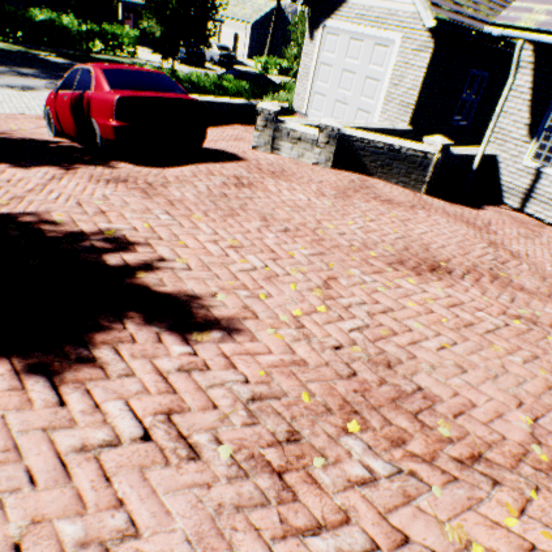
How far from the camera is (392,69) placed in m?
11.5

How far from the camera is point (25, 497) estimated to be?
2.35 metres

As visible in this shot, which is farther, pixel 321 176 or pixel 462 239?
pixel 321 176

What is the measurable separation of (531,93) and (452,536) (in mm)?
9510

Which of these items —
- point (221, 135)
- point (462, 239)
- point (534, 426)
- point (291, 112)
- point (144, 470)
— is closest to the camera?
point (144, 470)

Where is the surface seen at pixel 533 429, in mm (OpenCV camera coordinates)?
(2165, 1287, 3471)

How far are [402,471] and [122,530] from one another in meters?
1.77

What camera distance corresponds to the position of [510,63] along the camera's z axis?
1267 centimetres

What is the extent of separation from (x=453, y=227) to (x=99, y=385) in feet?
20.9

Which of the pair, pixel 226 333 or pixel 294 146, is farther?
pixel 294 146

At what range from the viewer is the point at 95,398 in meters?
2.95

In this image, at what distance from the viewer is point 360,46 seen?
12307mm

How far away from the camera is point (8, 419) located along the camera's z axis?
2722 millimetres

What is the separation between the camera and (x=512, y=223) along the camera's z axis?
8507mm

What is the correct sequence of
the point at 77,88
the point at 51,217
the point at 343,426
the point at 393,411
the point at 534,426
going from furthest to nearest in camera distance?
the point at 77,88 > the point at 51,217 > the point at 534,426 > the point at 393,411 > the point at 343,426

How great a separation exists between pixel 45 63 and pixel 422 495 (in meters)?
26.0

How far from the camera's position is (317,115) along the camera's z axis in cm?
1433

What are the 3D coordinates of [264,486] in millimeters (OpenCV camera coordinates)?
(-66, 1286, 2613)

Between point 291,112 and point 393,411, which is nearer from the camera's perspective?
point 393,411

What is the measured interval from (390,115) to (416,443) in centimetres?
1080

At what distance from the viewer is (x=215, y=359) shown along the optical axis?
3.45 metres

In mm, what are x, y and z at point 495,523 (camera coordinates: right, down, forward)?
(1409, 1582, 2674)

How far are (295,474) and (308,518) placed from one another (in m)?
0.28
